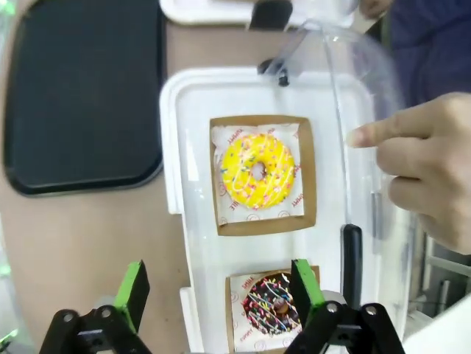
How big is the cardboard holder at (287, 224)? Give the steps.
Real span ≈ 14.9 cm
Opposite edges: (260, 115), (266, 234)
Span in the image = √((266 - 260)² + (234 - 115)²) = 119 px
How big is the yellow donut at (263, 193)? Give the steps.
Real span ≈ 8.9 cm
Opposite edges: (257, 135), (257, 209)
Span in the image = 209 - 135 = 74 px
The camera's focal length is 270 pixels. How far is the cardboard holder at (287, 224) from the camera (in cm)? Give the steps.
Distance from the camera = focal length · real span / span in the image = 270 · 14.9 / 119 = 33.8 cm
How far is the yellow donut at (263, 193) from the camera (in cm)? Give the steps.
Distance from the camera = focal length · real span / span in the image = 270 · 8.9 / 74 = 32.5 cm
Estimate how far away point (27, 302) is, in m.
0.301
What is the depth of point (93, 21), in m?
0.315
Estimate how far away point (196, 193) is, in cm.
33.7
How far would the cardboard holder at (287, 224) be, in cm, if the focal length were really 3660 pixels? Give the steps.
Distance from the camera = focal length · real span / span in the image = 3660 · 14.9 / 119 = 458.3 cm
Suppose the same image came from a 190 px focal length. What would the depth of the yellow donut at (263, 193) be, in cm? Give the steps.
Distance from the camera = focal length · real span / span in the image = 190 · 8.9 / 74 = 22.9 cm
